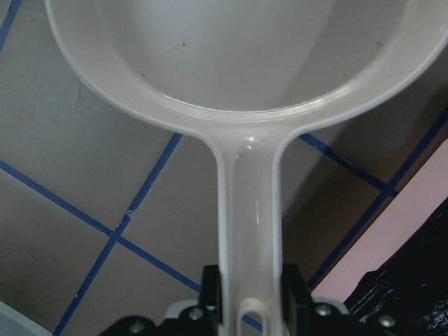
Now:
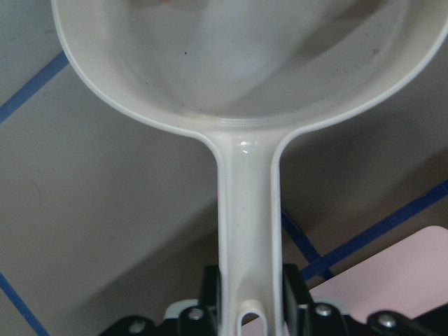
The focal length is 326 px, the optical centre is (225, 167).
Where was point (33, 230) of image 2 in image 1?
[192, 239]
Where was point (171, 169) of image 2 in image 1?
hidden
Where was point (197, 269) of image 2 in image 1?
[308, 223]
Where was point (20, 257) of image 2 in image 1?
[188, 260]
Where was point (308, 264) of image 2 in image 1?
[379, 192]
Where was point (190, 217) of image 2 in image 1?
[293, 191]
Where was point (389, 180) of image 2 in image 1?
[411, 121]
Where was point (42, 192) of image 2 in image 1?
[190, 212]
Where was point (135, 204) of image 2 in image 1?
hidden
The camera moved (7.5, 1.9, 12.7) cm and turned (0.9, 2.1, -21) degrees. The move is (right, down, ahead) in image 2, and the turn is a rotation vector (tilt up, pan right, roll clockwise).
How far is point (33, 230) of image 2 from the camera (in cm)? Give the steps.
Same point in image 1: (192, 239)
Lens distortion: small
Corrected for the turn = (192, 239) rotated by (-0.9, -2.1, 21) degrees = (155, 226)
Parallax in x = 155 - 33 = 122 px
Pixels from centre = 155 - 225 = -70 px
Depth = (focal length * move right - pixels from centre * move ahead) / parallax = (326 * 7.5 - (-70) * 12.7) / 122 = (2445 - (-889)) / 122 = 3334 / 122 = 27.3 cm
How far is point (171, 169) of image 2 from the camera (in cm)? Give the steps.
Same point in image 1: hidden, so can't triangulate
Depth: about 24.7 cm
